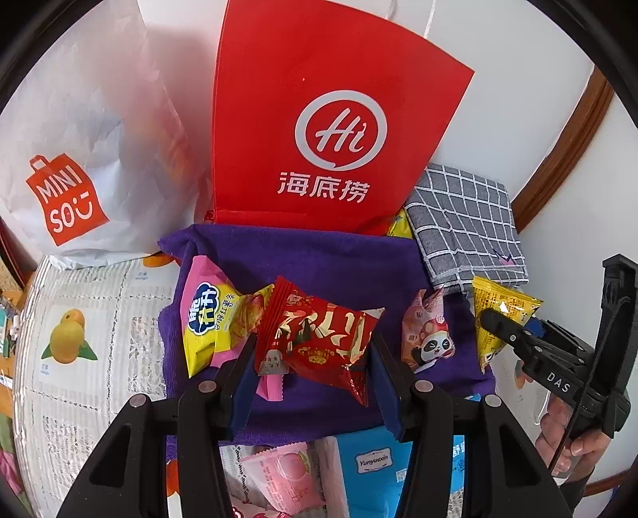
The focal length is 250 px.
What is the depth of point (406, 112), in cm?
17.7
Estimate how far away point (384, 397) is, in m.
0.08
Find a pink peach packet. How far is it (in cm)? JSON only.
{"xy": [280, 471], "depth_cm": 14.3}
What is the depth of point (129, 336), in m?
0.18
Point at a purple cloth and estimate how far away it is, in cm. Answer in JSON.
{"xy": [351, 270], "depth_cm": 29.8}
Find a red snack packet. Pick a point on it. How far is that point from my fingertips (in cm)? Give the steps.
Where the fingertips would meet: pixel (314, 340), depth ≈ 13.1 cm
Red snack packet: pixel (315, 337), depth ≈ 10.6 cm
Forward = object depth - fingertip depth = 10.6 - 13.1 = -2.5 cm
Right of the fingertips ≈ 0.1 cm
Down from the fingertips ≈ -0.8 cm
Straight-line distance = sqrt(forward^2 + right^2 + down^2) = sqrt((-2.5)^2 + 0.1^2 + (-0.8)^2) = 2.6 cm
